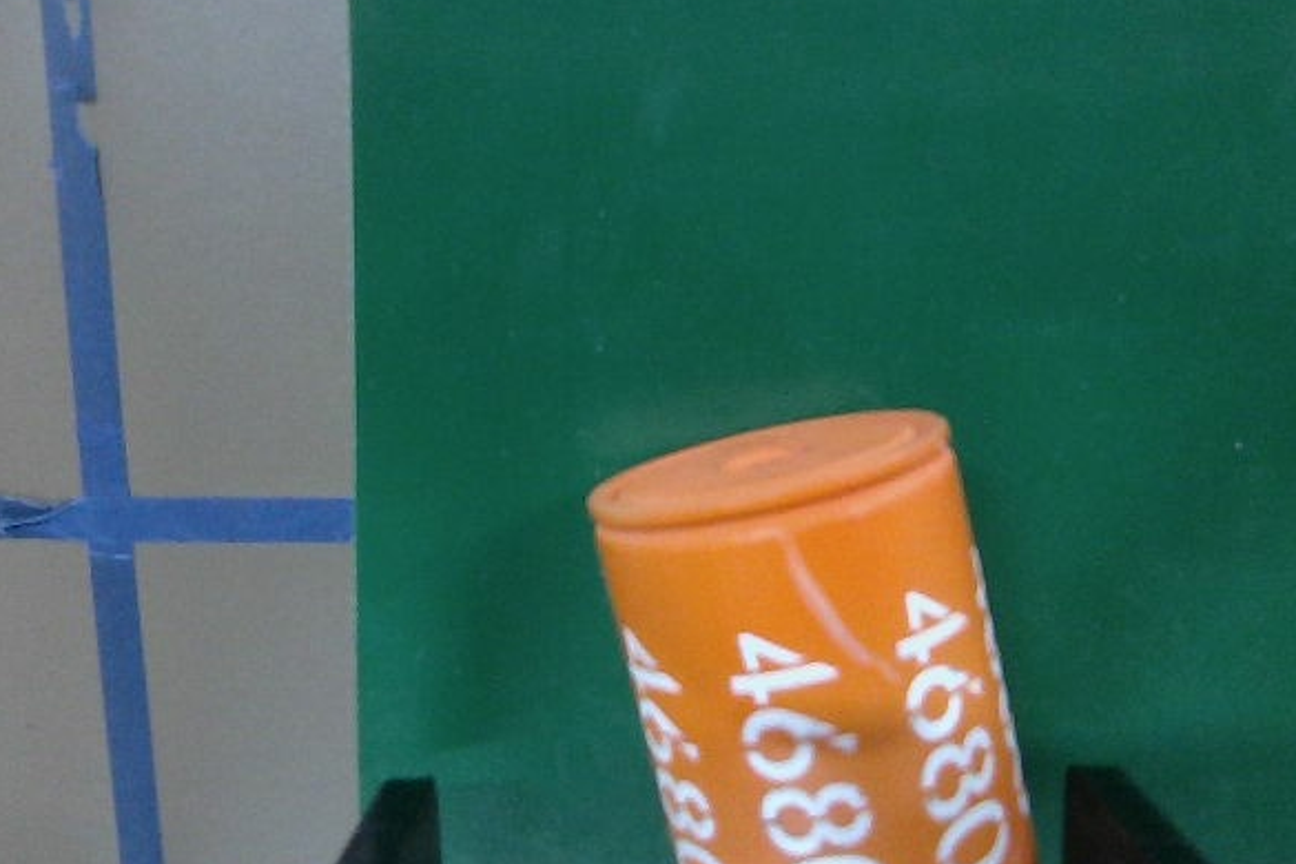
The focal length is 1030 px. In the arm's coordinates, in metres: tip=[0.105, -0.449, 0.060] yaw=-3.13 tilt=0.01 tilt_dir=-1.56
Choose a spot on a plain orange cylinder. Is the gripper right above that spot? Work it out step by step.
Plain orange cylinder: pixel (794, 579)
Going straight down, the gripper lands at: (744, 796)
Offset right in the picture ≈ 0.004 m
Offset up in the picture ≈ 0.043 m
Picture right, in the arm's axes = (cos(yaw), sin(yaw)) = (cos(-3.13), sin(-3.13)) = (-1.000, -0.012)
Picture up, in the arm's axes = (-sin(yaw), cos(yaw)) = (0.012, -1.000)
Move = offset right × picture right + offset up × picture up = 0.004 × (-1.000, -0.012) + 0.043 × (0.012, -1.000) = (-0.003, -0.043) m
Goal = tip + move = (0.105, -0.449) + (-0.003, -0.043) = (0.102, -0.492) m
Length of the move = √((-0.003)² + (-0.043)²) = 0.043 m
Lined up (within 0.02 m)? 0.043 ≥ 0.02, so no
